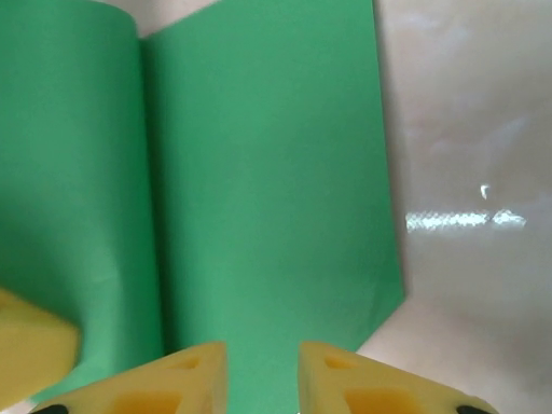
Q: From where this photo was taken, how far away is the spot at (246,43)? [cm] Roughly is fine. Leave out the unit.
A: 13
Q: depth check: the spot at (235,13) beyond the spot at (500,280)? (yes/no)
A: Yes
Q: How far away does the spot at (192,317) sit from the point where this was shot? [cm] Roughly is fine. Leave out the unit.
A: 15
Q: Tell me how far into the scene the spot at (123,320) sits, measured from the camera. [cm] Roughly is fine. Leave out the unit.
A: 13
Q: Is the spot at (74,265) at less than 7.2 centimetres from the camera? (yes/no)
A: No
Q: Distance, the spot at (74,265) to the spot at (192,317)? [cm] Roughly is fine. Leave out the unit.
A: 4
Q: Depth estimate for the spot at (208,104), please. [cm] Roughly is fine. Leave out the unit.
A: 14
